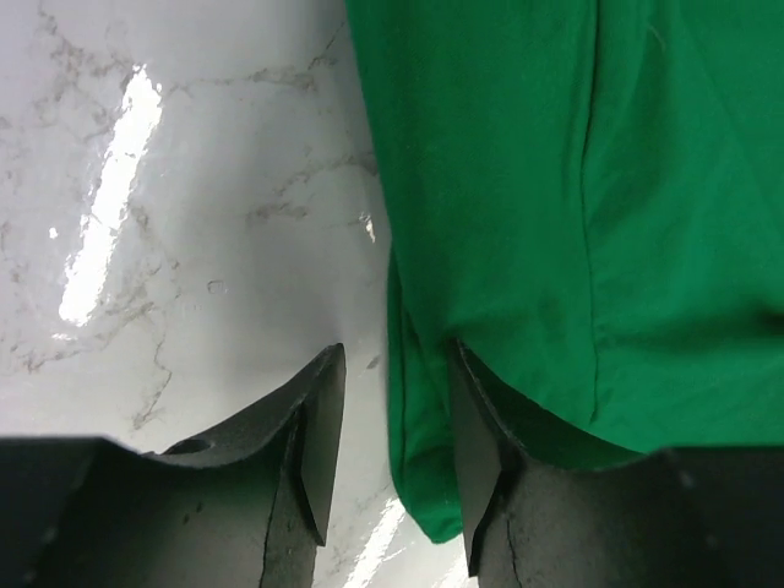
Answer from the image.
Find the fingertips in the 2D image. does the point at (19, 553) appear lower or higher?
Lower

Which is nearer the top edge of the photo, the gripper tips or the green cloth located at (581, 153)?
The green cloth located at (581, 153)

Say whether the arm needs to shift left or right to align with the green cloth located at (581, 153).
Right

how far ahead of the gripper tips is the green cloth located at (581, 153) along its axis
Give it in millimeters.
44 mm

